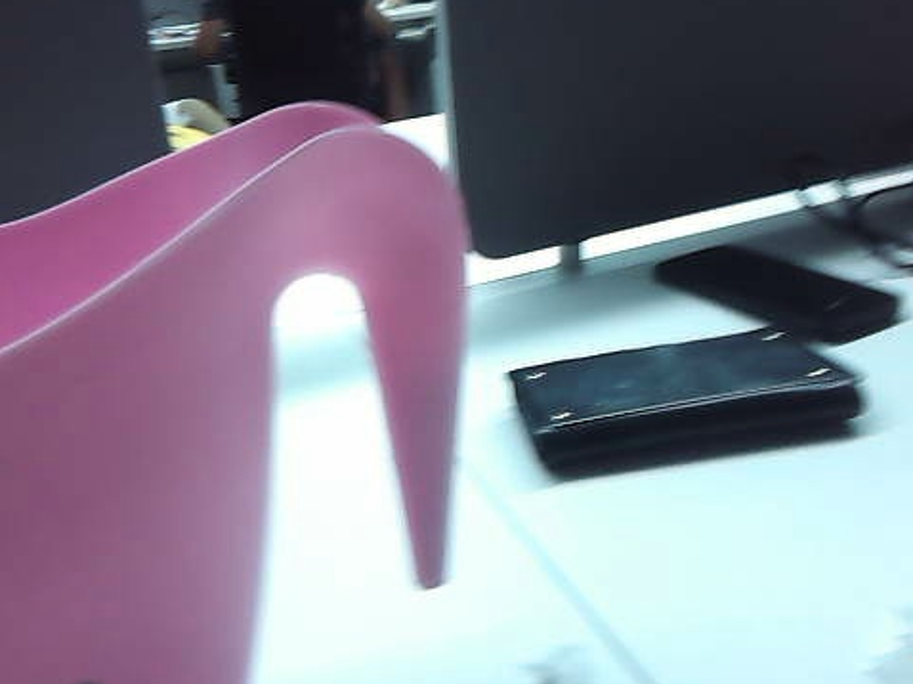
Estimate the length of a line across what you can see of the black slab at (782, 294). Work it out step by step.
Actual size: about 16.6 cm
Endpoints: (669, 258), (883, 328)
Size in pixels = sqrt((883 - 669)^2 + (328 - 258)^2) = 225 px
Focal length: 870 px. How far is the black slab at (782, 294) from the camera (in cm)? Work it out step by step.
Depth = focal length * actual size / size in pixels = 870 * 16.6 / 225 = 64.2 cm
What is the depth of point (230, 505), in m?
0.227
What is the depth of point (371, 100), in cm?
340.1
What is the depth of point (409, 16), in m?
3.805
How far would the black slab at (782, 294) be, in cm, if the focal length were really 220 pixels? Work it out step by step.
Depth = focal length * actual size / size in pixels = 220 * 16.6 / 225 = 16.2 cm
